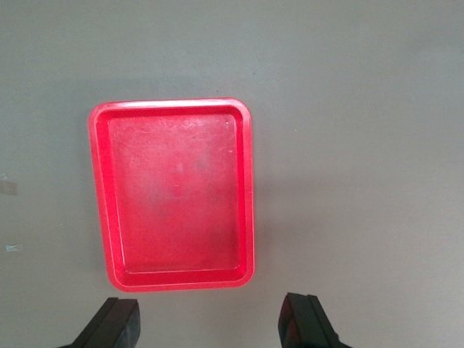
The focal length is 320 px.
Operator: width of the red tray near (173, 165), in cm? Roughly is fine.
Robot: I'd say 26 cm.
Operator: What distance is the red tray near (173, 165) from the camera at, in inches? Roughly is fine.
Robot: About 22 in from the camera.
